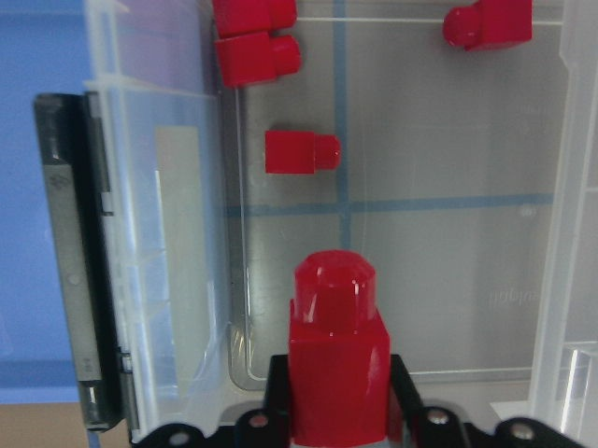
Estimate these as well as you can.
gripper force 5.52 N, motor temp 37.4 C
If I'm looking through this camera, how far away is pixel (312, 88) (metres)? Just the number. 0.344
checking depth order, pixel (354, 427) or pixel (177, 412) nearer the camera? pixel (354, 427)
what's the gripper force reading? The gripper force is reading 5.52 N.
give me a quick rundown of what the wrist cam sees A gripper at the bottom edge is holding a red block with a rounded end, above a clear plastic bin. A few more red blocks lie loose in the bin, and blue lines cross beneath its clear floor. On the left there's a dark latch or handle on the bin's side and a blue surface beyond it.
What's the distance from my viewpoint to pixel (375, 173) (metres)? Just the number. 0.364
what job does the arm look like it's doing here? It seems to be moving small plastic blocks into or out of a clear bin.
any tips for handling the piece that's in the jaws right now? Keep a steady, moderate grip.
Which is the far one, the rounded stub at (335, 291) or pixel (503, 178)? pixel (503, 178)
